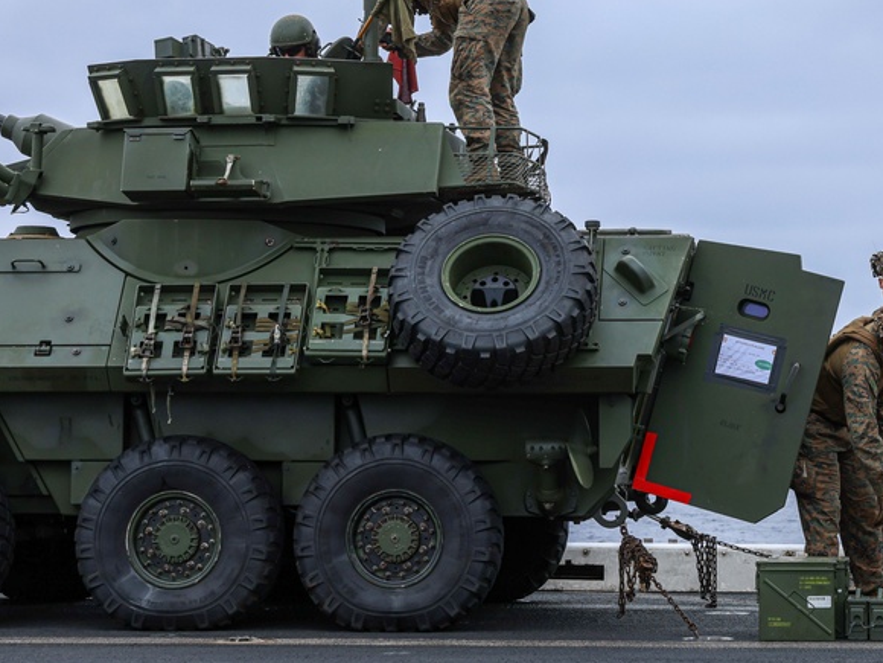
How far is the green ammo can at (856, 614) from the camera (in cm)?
1124.2
